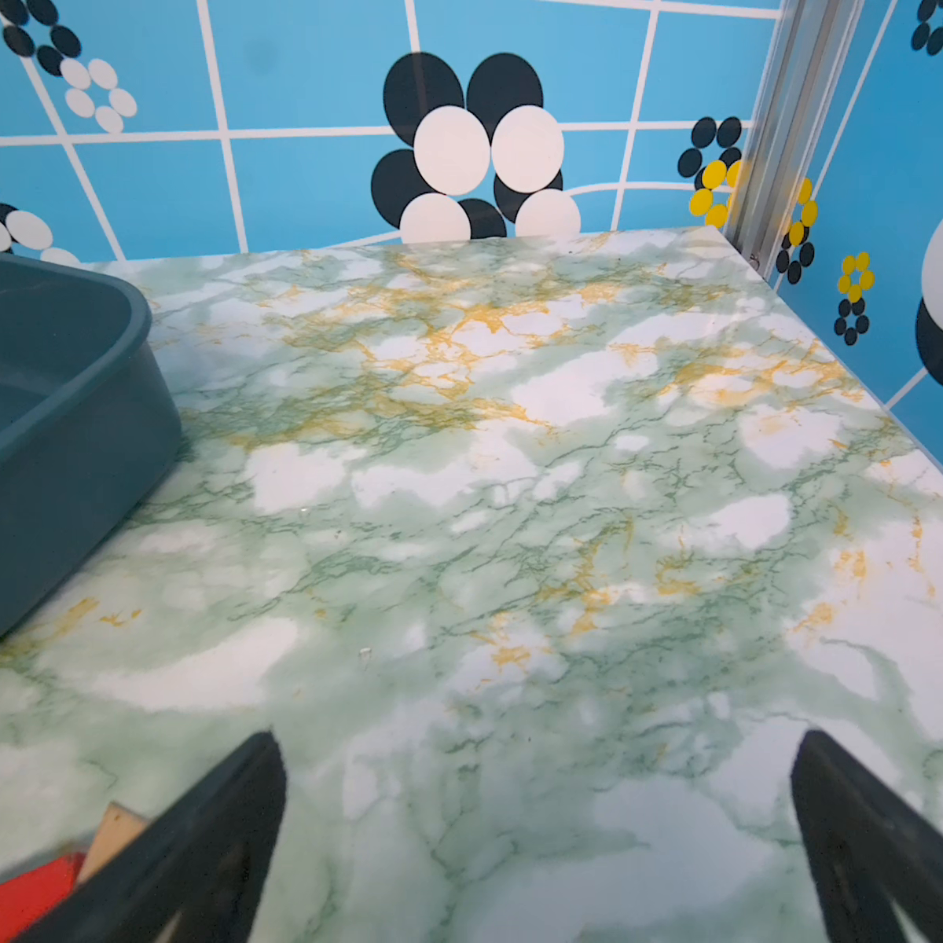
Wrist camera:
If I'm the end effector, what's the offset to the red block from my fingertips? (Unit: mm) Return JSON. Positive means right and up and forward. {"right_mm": -126, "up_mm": -60, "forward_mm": 4}
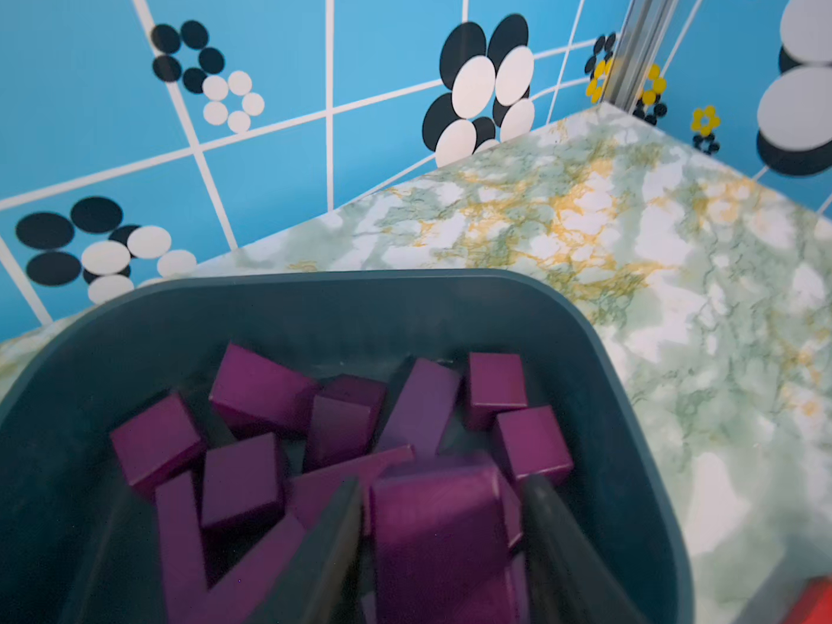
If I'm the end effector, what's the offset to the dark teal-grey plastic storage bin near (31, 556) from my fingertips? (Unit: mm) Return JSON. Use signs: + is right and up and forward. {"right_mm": -150, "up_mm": -67, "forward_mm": 25}
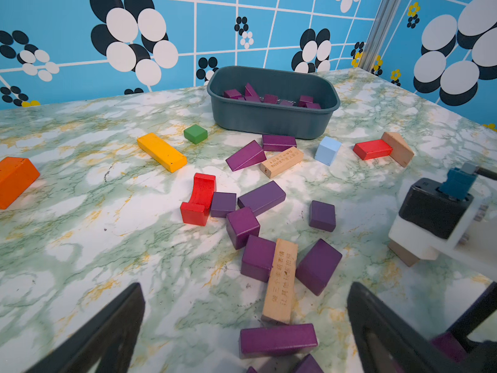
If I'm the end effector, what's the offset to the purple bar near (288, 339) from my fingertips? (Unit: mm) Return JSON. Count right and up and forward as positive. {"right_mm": 36, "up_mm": -92, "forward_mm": 28}
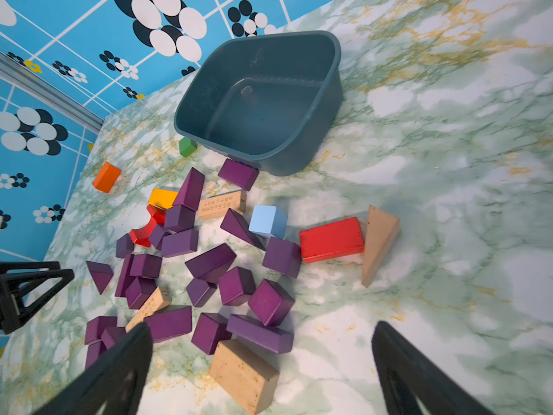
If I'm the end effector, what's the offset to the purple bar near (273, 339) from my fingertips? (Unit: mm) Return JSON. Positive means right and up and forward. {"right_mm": 15, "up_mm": -105, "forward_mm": 71}
